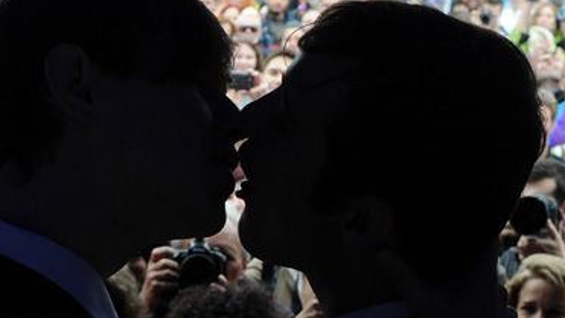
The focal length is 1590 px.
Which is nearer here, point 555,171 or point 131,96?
point 131,96

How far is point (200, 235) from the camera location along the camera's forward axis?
62.5 inches

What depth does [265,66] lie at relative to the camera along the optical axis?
9.34m

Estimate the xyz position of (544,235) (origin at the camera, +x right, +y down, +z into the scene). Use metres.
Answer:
(0.85, 0.25, 5.17)

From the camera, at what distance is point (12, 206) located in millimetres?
1517

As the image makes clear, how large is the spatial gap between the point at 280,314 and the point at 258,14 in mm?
8146

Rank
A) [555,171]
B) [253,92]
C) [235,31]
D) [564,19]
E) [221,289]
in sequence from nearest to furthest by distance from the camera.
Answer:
[221,289] → [555,171] → [253,92] → [235,31] → [564,19]

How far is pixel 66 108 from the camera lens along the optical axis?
1.51 metres

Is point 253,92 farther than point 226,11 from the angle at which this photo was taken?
No

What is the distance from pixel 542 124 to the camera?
4.84ft

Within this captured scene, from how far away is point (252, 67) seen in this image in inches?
376

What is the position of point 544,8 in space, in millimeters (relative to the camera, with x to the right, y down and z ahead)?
(2281, -1313, 13919)

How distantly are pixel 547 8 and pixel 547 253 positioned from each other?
9085 millimetres

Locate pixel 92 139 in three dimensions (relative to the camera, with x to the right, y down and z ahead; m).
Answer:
(-0.18, -0.02, 1.52)

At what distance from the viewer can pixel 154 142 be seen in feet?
5.01

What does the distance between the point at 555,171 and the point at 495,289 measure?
5.19 m

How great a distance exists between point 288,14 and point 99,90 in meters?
13.2

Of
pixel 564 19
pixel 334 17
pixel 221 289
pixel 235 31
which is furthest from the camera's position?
pixel 564 19

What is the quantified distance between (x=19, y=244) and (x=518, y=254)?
412 centimetres

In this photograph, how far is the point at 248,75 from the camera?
7350 mm

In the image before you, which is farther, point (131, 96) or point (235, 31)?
point (235, 31)

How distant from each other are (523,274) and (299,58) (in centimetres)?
310

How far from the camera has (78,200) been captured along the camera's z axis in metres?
1.51
